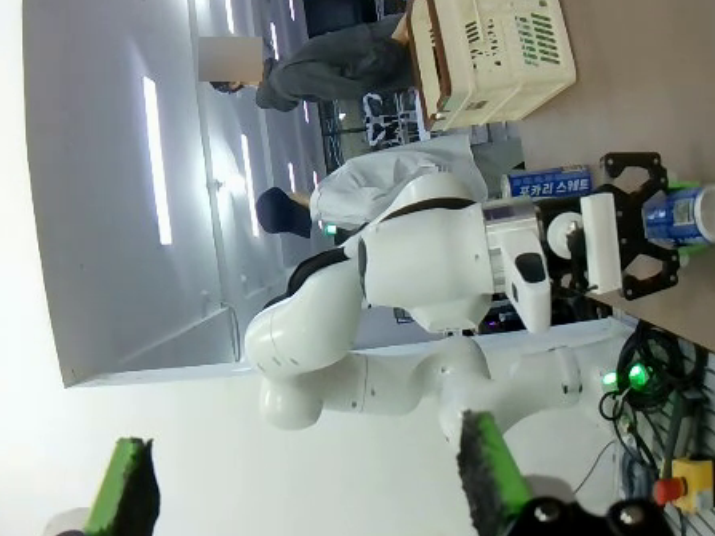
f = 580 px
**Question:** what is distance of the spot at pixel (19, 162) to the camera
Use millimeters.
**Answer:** Estimated at 1911 mm.

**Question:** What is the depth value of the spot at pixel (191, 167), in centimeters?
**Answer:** That's 353.4 cm.

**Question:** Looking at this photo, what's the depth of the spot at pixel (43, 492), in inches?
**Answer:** Maybe 79.8 in.

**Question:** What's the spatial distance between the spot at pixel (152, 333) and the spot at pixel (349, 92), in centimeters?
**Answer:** Looks like 164.8 cm.

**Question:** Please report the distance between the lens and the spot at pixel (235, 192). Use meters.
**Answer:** That's 4.164 m.

